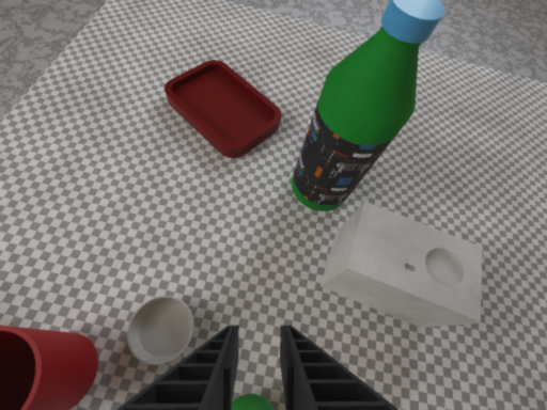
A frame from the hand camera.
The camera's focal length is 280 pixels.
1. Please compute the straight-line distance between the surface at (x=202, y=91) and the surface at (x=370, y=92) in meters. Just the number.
0.249
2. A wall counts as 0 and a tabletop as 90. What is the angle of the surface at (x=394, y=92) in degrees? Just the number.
28
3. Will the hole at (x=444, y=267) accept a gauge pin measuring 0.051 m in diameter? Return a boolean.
False
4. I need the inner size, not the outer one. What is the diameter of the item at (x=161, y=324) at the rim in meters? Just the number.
0.049
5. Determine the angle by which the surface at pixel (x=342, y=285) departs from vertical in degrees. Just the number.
0
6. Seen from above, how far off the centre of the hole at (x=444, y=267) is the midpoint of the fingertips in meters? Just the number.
0.158
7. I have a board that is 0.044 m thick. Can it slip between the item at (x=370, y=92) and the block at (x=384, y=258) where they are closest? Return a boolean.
False
